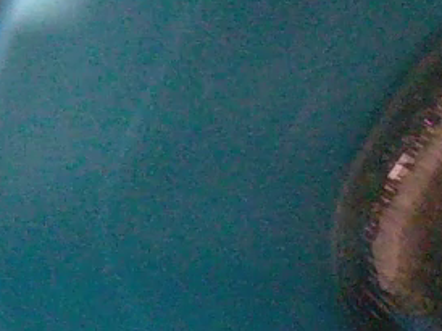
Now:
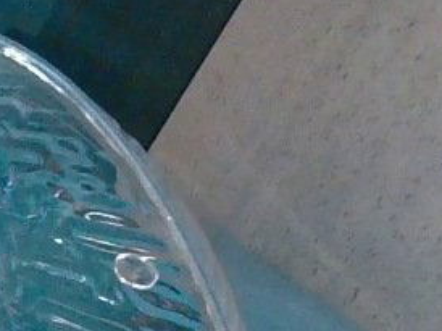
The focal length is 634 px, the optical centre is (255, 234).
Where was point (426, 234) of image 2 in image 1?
out of view
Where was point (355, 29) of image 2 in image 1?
out of view
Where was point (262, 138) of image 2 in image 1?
out of view
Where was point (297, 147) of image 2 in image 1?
out of view
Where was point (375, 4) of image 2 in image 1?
out of view
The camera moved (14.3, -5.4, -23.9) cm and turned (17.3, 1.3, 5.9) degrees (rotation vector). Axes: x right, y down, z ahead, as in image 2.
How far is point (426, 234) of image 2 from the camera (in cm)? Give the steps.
Match in image 1: out of view, so can't triangulate
Depth by eye ~ 37.7 cm
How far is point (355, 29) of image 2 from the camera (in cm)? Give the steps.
Match in image 1: out of view, so can't triangulate
Depth by eye ~ 45.3 cm
